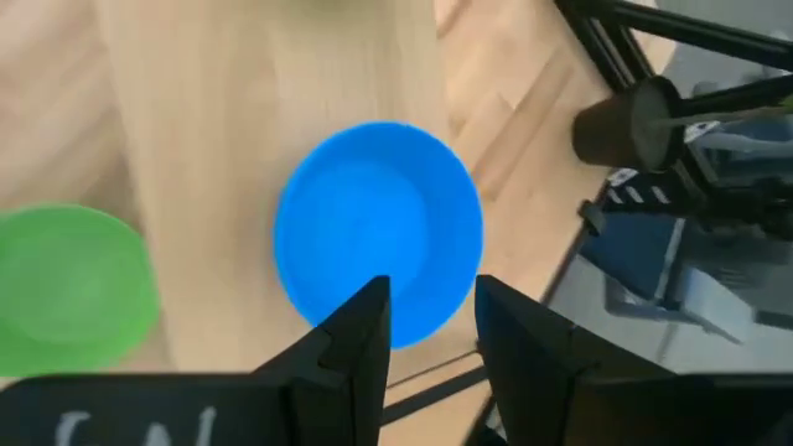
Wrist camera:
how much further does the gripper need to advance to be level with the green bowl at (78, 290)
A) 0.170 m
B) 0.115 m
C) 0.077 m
A) 0.170 m
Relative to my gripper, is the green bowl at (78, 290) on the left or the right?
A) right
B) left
B) left
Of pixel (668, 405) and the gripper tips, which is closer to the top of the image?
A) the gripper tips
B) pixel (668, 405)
A) the gripper tips
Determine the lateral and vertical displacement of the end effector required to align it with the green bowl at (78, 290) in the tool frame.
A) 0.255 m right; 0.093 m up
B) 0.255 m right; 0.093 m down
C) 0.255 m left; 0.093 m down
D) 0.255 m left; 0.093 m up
C) 0.255 m left; 0.093 m down
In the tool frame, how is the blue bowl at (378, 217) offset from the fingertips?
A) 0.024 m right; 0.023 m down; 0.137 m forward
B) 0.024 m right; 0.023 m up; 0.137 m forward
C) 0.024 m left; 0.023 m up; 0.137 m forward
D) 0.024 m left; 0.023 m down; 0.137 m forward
D) 0.024 m left; 0.023 m down; 0.137 m forward
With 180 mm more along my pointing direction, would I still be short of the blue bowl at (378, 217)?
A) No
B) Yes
A) No
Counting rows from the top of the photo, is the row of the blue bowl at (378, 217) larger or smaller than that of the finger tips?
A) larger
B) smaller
B) smaller
